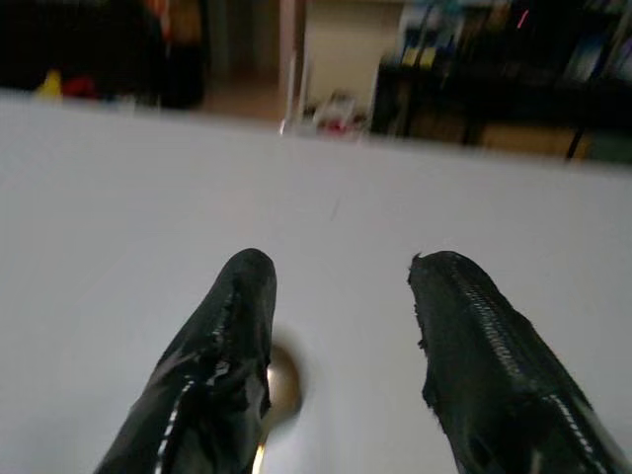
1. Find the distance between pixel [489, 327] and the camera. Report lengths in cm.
6.8
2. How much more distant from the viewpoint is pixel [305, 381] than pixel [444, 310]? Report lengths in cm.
13.5
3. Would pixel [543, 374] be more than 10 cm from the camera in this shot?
No
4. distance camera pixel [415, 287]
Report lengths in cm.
10.1
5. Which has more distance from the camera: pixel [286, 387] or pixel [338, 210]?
pixel [338, 210]
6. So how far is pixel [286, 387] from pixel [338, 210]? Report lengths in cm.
21.2
